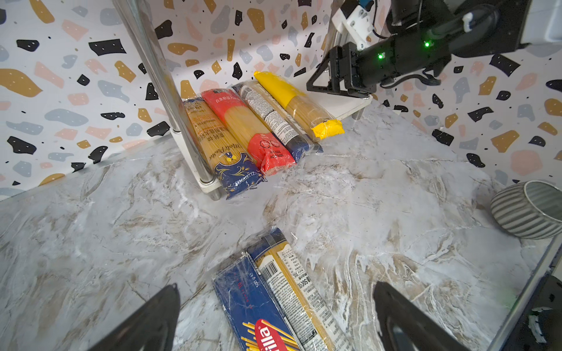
Q: Would you say the spot at 350,207 sits under 0.3m away from the camera?
A: No.
Q: If I'm looking through this camera, how far away is the spot at 246,203? Reply in plain English.
A: 0.431m, roughly.
Q: Please tell me the depth of the spot at 332,61 as seen from the camera. Reply in plain English.
A: Its depth is about 0.329m.
Q: Judging by depth only, is the spot at 476,205 nearer to the viewer than the spot at 414,63?
A: No.
